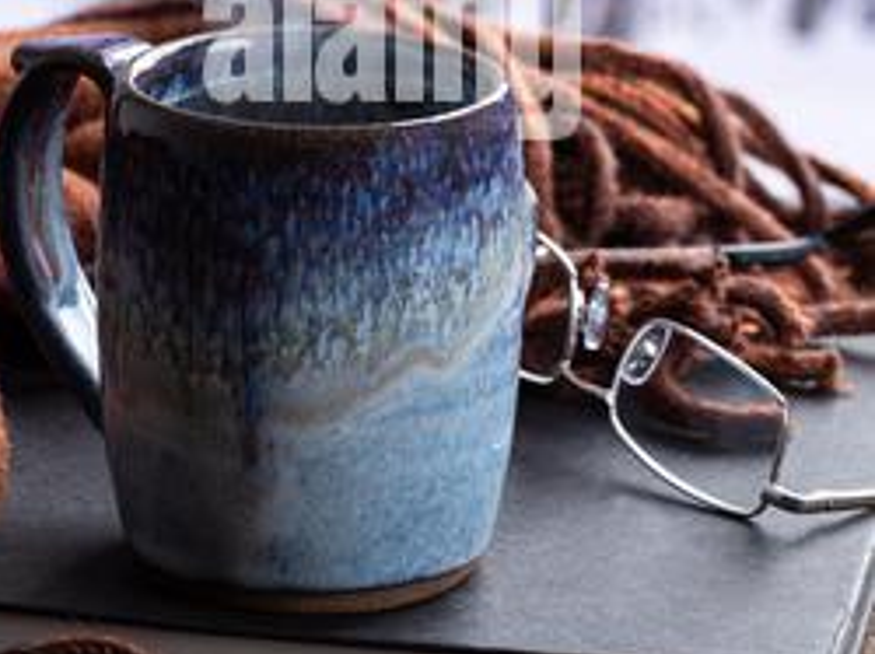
I'd like the distance from the camera to the blue ceramic mug near (281, 306).
[A] 2665 millimetres
[B] 1450 millimetres
[C] 789 millimetres
[D] 429 millimetres
[C]
how far is the mug handle near (43, 201) from the blue ceramic mug near (281, 306) in real life
[A] 78 millimetres
[B] 151 millimetres
[C] 40 millimetres
[A]
I want to know how far the surface at (232, 491) is from the camera.
[A] 798 millimetres
[B] 372 millimetres
[A]
From this vantage point, how far off is the surface at (75, 522)?
[A] 853 millimetres
[B] 1326 millimetres
[C] 2062 millimetres
[A]
Tell me the distance between the camera and the mug handle.
[A] 428 millimetres
[B] 845 millimetres
[B]
Depth to the surface at (243, 456), please.
[A] 278 millimetres
[B] 470 millimetres
[C] 796 millimetres
[C]
